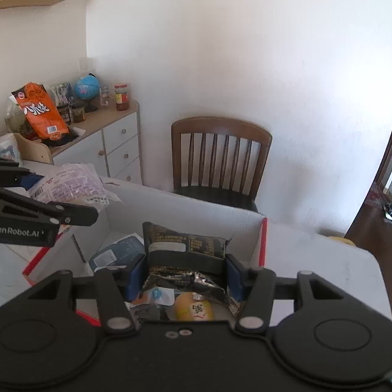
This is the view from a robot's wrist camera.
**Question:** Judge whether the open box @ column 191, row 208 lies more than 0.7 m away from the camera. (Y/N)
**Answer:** N.

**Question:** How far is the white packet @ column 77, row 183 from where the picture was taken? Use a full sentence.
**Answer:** The image puts the white packet @ column 77, row 183 at a depth of 0.171 m.

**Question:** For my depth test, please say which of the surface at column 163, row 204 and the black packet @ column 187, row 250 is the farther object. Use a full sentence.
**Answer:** Of the pair the surface at column 163, row 204 and the black packet @ column 187, row 250, the one farther out is the surface at column 163, row 204.

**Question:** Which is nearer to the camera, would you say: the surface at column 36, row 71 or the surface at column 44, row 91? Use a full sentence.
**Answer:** Of the surface at column 36, row 71 and the surface at column 44, row 91, the lower depth value goes to the surface at column 44, row 91.

